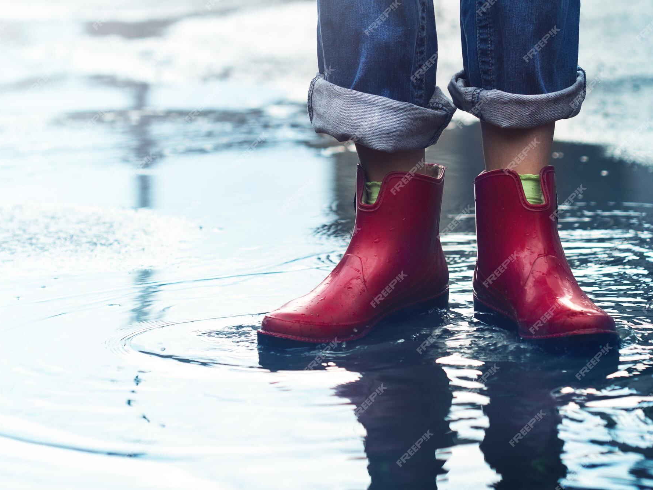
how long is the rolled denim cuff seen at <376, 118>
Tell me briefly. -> around 0.15 metres
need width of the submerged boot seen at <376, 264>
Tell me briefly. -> About 0.11 metres across.
